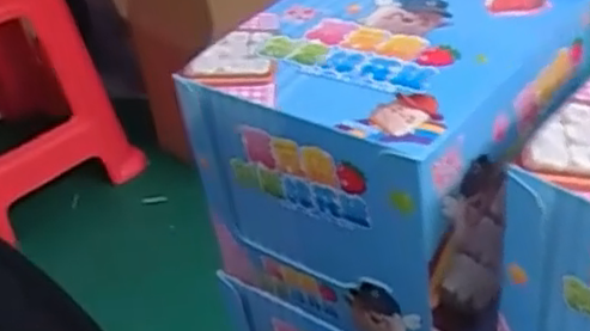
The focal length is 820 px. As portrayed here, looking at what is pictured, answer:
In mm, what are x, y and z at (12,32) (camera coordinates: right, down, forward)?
(-623, -298, 1917)

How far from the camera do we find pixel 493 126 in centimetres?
36.5

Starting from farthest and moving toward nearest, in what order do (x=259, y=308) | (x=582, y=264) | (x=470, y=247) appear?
(x=259, y=308), (x=470, y=247), (x=582, y=264)

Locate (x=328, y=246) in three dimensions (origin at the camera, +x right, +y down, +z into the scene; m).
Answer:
(0.017, 0.040, 0.405)

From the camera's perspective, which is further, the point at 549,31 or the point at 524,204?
the point at 549,31

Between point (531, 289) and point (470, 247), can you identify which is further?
point (470, 247)

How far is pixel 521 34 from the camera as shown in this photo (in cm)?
40.4

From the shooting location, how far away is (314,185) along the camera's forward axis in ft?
1.265

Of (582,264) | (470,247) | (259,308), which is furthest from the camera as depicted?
(259,308)

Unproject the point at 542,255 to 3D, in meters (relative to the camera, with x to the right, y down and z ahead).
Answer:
(0.099, 0.036, 0.319)

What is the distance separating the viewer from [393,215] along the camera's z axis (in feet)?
1.174

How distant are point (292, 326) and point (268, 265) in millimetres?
46

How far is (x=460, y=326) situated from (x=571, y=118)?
0.420ft

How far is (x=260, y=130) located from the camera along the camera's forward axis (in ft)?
1.282

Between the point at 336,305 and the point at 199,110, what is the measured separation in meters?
0.121

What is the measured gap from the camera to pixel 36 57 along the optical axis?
77.12 inches

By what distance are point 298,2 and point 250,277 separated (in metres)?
0.155

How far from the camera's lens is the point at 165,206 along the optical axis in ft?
5.643

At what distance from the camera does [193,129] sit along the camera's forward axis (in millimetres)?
431

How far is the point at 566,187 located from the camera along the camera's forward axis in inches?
11.63

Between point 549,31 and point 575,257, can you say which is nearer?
point 575,257
